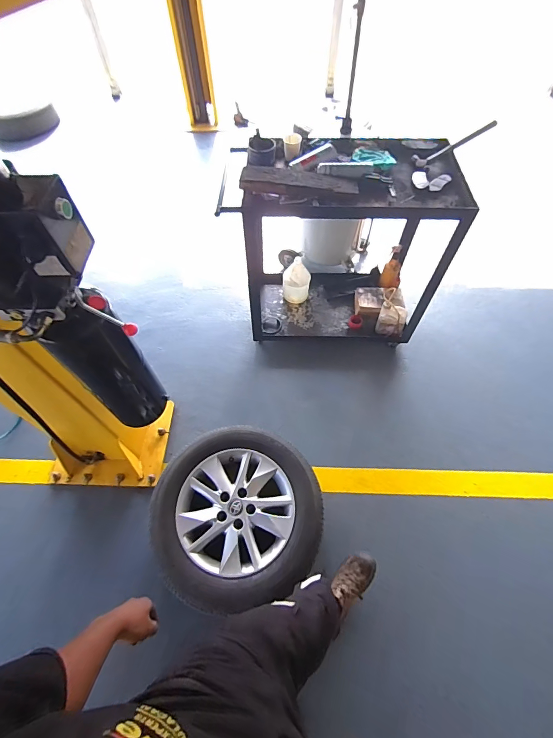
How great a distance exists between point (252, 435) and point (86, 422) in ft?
2.357

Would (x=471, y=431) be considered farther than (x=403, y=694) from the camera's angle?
Yes

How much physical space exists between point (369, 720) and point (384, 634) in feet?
0.840

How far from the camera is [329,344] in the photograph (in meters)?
1.865

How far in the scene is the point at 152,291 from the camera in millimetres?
2099

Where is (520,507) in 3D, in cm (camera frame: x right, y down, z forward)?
(102.6, 57.3, 153.8)

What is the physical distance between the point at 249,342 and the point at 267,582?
108.6 centimetres

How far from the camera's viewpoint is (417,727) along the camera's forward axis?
1.299 meters

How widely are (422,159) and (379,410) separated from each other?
106.8 centimetres

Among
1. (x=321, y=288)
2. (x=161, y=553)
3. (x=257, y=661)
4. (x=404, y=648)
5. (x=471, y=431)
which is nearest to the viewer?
(x=257, y=661)

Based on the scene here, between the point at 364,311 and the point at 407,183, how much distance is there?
0.696 m

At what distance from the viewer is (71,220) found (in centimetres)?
58.9

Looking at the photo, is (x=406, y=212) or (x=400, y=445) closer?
(x=406, y=212)

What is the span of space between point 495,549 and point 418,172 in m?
1.536

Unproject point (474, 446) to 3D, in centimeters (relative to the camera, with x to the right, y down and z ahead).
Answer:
(91.6, 35.0, 167.2)

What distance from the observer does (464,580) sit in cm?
147.3

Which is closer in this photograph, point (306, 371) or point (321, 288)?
point (306, 371)

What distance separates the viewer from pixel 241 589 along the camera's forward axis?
1.206 m

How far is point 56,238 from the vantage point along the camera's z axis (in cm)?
58.3

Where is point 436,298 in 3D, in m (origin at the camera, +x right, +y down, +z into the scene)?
(0.917, -0.417, 2.030)

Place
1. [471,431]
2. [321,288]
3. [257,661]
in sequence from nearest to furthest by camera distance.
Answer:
[257,661]
[471,431]
[321,288]

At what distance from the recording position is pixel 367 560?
4.277 feet

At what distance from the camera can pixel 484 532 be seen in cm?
151.4
